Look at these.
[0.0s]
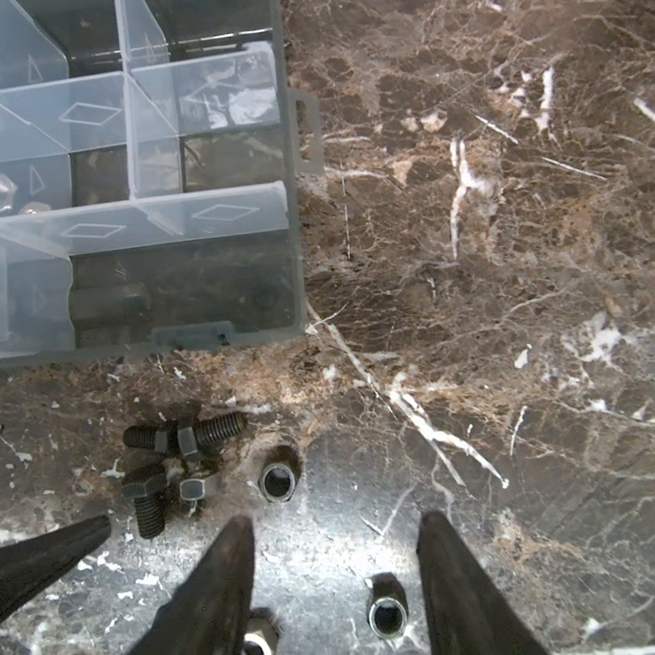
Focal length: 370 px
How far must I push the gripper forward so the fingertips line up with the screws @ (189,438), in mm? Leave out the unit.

90

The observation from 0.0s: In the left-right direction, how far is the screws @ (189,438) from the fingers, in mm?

left: 81

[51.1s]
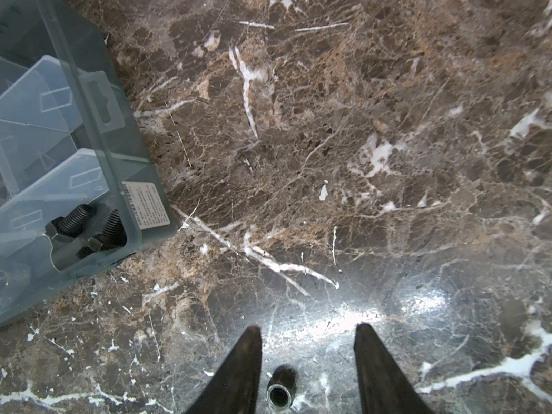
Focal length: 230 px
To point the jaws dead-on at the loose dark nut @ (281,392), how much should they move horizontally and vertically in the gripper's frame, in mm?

left: 22 and down: 120

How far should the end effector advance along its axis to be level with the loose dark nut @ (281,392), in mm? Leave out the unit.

42

